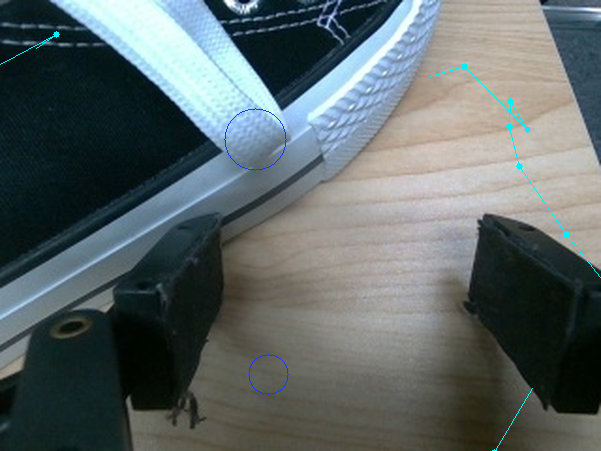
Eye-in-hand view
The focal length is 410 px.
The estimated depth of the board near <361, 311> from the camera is 10 cm.
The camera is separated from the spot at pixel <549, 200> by 12 cm.
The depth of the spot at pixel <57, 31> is 8 cm.
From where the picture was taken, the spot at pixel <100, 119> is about 8 cm away.
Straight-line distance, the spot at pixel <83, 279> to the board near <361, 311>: 7 cm.
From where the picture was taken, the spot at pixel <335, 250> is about 11 cm away.
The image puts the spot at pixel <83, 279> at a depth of 9 cm.
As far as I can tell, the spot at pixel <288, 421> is 9 cm from the camera.
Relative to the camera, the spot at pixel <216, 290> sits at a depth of 9 cm.
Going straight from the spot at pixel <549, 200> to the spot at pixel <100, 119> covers 12 cm.
